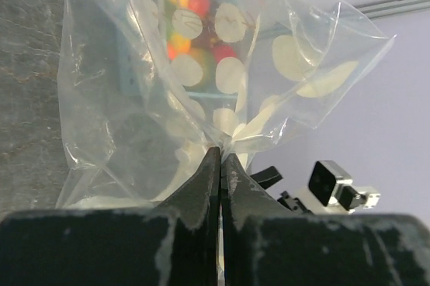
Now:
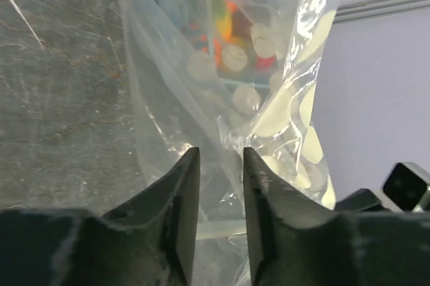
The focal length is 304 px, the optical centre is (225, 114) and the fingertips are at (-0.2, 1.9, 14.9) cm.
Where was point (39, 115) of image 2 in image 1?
out of view
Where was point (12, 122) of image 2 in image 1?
out of view
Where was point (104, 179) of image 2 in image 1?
[56, 196]
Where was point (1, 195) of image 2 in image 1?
out of view
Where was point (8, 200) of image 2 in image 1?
out of view
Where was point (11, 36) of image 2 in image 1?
out of view
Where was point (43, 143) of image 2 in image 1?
out of view
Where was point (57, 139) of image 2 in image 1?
[3, 158]
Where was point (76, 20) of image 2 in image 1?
[24, 37]
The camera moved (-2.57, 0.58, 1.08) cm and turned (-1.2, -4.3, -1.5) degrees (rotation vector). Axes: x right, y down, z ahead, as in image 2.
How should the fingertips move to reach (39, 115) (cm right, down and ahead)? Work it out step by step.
Same point in image 1: out of view, so can't triangulate
Estimated depth ≈ 24.8 cm
Right of the camera ≈ -15.4 cm
Down from the camera ≈ 0.1 cm
From the fingertips = (right, down, depth) − fingertips = (-15.4, 0.1, 24.8) − (-0.2, 1.9, 14.9) = (-15.2, -1.8, 9.9) cm
If I closed now, would that point be between the fingertips? no
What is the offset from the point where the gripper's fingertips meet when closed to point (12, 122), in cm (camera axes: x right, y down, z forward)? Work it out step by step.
Same point in image 1: out of view, so can't triangulate
Estimated depth ≈ 23.0 cm
Right of the camera ≈ -16.3 cm
Down from the camera ≈ 0.6 cm
From the fingertips = (right, down, depth) − fingertips = (-16.3, 0.6, 23.0) − (-0.2, 1.9, 14.9) = (-16.1, -1.3, 8.1) cm
If I closed now, would that point be between the fingertips? no
